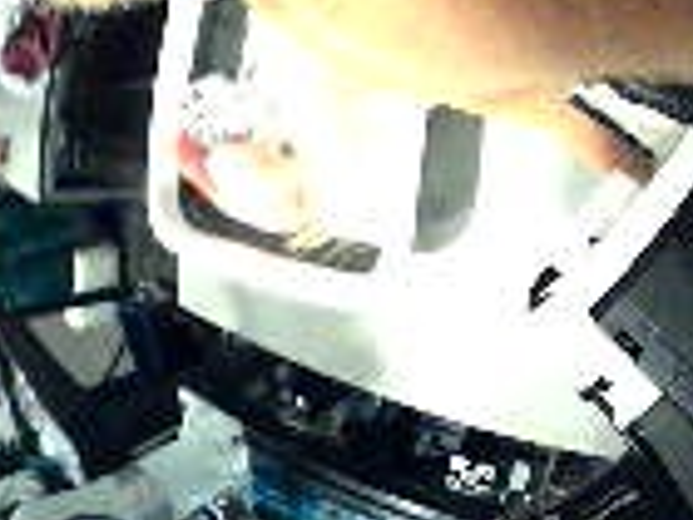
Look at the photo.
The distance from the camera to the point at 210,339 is 134.9 centimeters.
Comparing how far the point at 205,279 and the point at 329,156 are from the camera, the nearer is the point at 329,156.
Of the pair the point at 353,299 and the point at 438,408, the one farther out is the point at 438,408.
